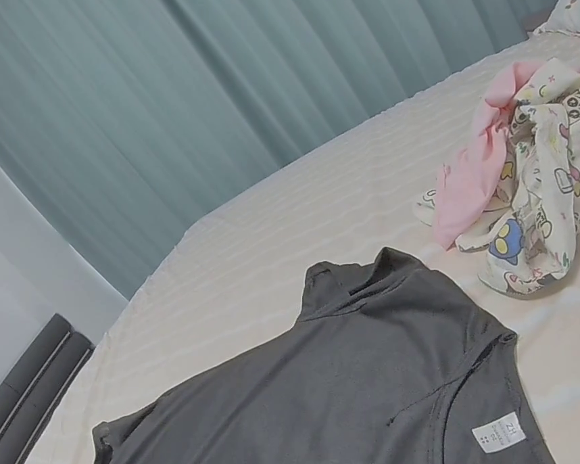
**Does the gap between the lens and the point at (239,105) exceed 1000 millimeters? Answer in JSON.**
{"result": true}

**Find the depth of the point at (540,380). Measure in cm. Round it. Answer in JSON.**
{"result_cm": 19}

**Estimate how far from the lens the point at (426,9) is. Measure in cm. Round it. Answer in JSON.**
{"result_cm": 129}

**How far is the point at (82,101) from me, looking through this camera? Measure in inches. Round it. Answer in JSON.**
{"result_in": 73}

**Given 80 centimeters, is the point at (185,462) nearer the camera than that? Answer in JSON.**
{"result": true}

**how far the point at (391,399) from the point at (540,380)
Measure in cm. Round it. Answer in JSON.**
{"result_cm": 12}

